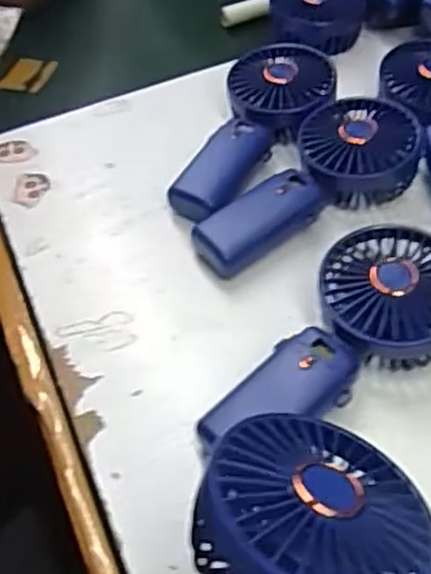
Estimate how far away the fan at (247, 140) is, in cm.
56.1
